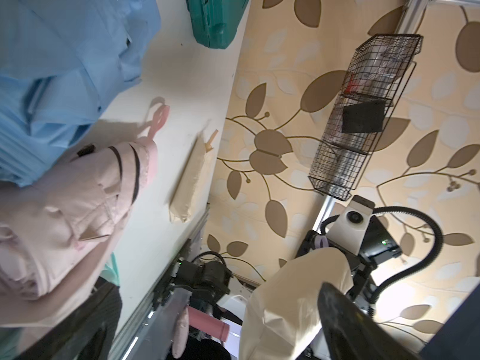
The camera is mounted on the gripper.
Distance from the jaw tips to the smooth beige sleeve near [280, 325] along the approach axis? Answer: 27 mm
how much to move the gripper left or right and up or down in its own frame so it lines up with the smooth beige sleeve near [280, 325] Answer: right 47 mm, down 74 mm
